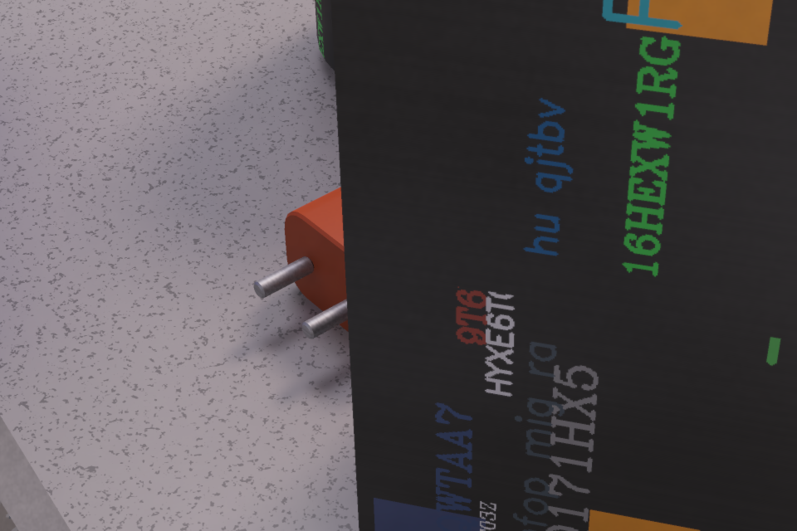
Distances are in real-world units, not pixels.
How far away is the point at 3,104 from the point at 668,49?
0.899 feet

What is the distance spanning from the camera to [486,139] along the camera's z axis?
0.281 meters

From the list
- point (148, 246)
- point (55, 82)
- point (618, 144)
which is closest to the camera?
point (618, 144)

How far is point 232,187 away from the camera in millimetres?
454

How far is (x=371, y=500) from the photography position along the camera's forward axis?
34.6cm

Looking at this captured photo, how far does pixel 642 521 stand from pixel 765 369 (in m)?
0.048

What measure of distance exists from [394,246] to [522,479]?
0.059 meters

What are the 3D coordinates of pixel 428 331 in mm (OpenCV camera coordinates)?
(6, 12, 312)

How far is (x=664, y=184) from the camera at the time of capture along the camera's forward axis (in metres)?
0.277

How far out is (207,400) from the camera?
392 millimetres

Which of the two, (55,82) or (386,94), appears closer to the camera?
(386,94)

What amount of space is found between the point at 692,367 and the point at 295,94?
21.6 centimetres

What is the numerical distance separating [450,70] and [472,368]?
6.5 cm

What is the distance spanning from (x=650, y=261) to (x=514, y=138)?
32 millimetres

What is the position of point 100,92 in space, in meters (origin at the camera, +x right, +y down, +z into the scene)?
(-0.086, -0.050, 0.491)

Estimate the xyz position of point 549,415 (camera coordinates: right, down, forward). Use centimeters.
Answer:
(2.8, 2.8, 31.7)

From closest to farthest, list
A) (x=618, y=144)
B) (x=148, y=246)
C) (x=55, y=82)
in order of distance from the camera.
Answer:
(x=618, y=144)
(x=148, y=246)
(x=55, y=82)

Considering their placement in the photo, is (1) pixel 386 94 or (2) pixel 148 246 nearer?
(1) pixel 386 94

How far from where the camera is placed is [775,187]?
0.892ft

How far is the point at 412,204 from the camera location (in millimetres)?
294

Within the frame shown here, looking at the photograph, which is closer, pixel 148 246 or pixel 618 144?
pixel 618 144

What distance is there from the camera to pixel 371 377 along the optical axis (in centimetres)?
32.4

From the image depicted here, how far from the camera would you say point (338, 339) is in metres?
0.407
